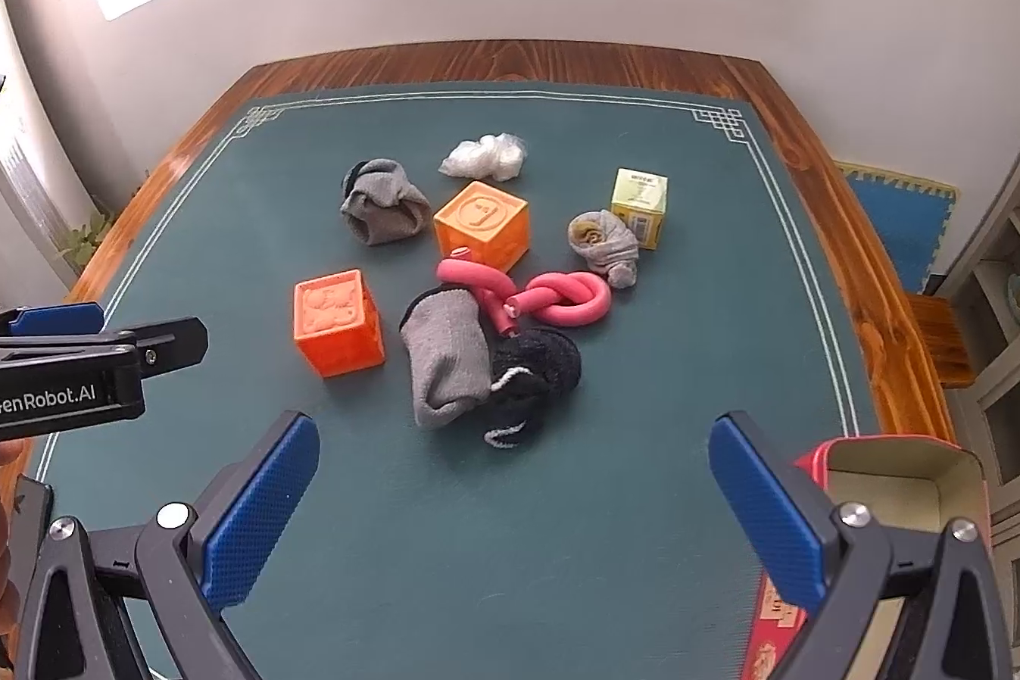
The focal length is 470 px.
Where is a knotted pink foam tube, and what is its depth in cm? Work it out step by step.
Location: (544, 294)
Edge pixels: (503, 301), (610, 298)
Span in the image = √((610 - 503)² + (301 - 298)²) = 107 px
Actual span ≈ 8.0 cm
Depth = focal length · actual span / span in the image = 470 · 8.0 / 107 = 35.1 cm
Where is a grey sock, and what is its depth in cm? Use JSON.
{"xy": [385, 206], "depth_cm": 38.6}
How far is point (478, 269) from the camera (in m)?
0.33
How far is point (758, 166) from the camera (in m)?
0.48
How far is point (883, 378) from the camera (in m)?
0.30
